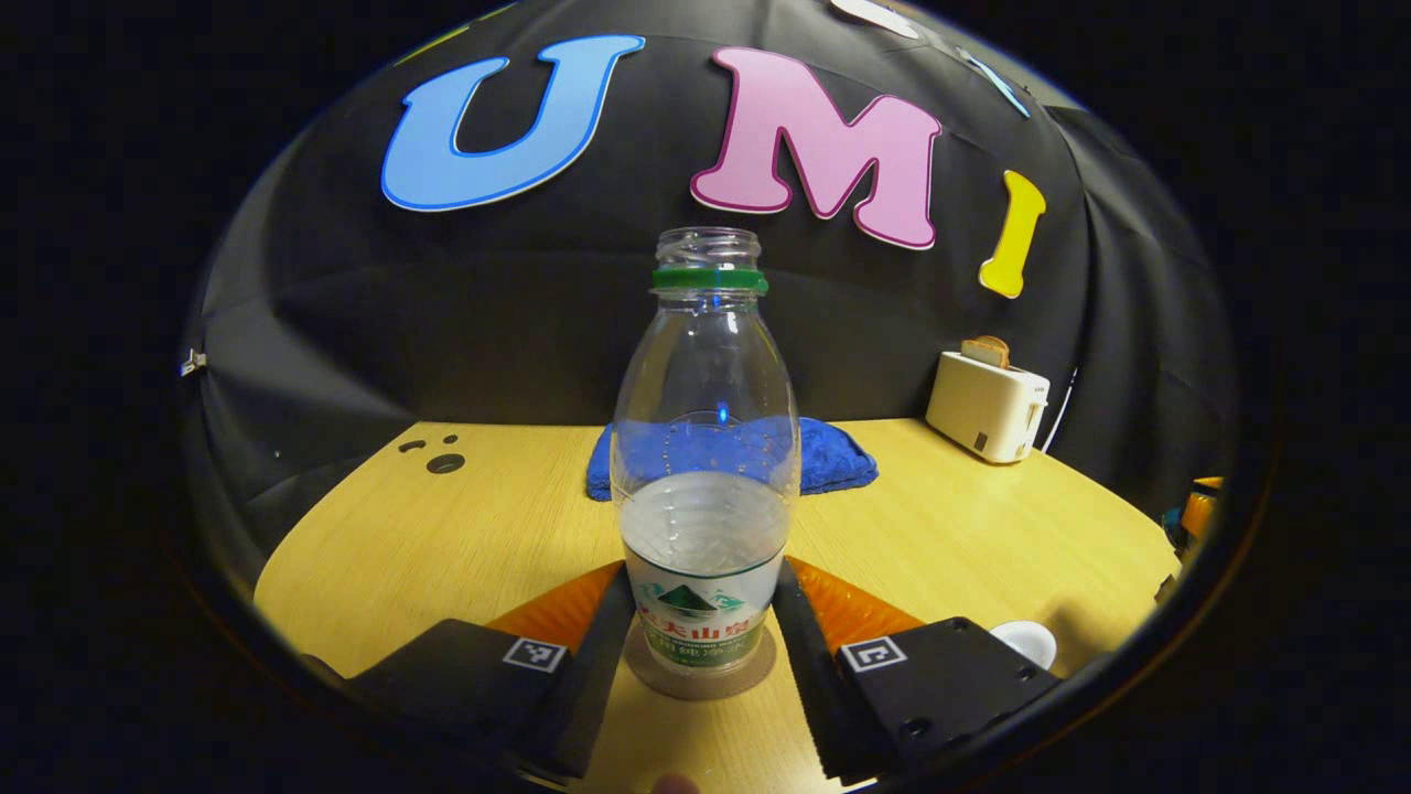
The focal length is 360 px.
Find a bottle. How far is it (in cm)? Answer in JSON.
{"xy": [708, 411], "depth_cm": 9.0}
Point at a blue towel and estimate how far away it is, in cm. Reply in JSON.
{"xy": [840, 467], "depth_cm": 38.1}
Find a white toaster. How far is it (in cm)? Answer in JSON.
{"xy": [987, 398], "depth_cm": 45.9}
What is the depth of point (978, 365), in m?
0.476
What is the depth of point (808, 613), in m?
0.096
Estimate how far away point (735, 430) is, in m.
0.091
